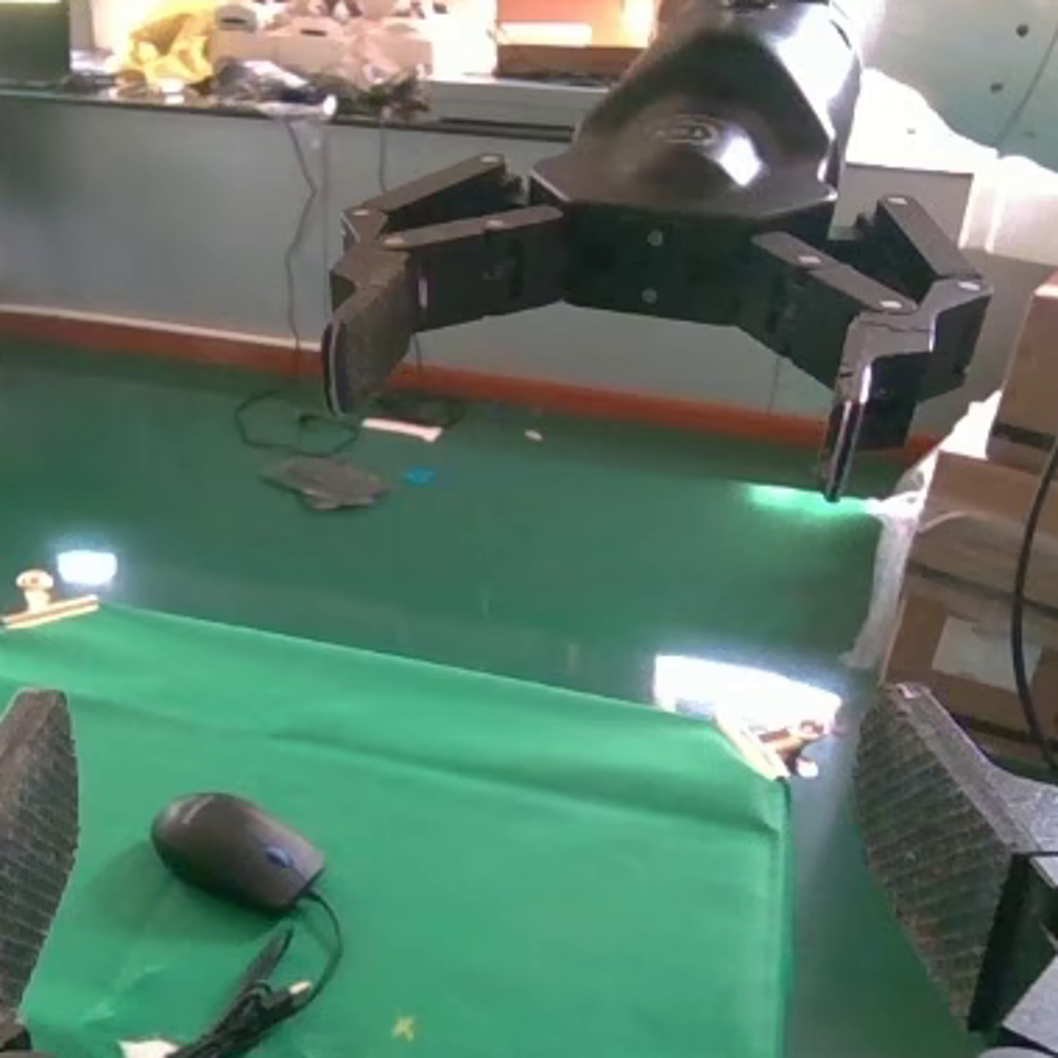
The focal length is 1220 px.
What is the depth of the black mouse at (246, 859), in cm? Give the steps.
Actual span ≈ 9.6 cm
Endpoints: (169, 808), (299, 894)
Apparent span = √((299 - 169)² + (894 - 808)²) = 156 px
Depth = focal length · actual span / apparent span = 1220 · 9.6 / 156 = 75.1 cm
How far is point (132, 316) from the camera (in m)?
3.551
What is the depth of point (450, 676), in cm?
89.6
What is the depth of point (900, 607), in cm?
197.6
